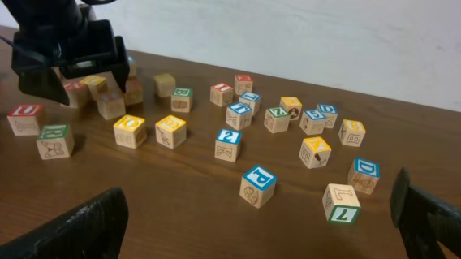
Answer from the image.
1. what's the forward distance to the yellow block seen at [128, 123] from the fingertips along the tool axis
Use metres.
The yellow block seen at [128, 123]: 0.237 metres.
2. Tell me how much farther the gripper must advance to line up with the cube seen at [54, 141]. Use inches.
Estimated 7.5 inches.
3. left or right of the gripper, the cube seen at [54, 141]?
Left, that's it.
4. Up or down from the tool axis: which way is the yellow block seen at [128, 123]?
Shift down.
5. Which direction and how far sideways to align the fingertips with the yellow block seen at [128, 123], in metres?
It's 0.172 metres to the left.
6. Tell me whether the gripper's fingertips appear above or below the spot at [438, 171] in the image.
In the image, the gripper's fingertips are below the spot at [438, 171].
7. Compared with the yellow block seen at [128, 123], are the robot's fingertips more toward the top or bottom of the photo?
The robot's fingertips are nearer the bottom of the photo than the yellow block seen at [128, 123].
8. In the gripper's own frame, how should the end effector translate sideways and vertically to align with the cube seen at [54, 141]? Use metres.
It's 0.238 metres to the left and 0.084 metres down.
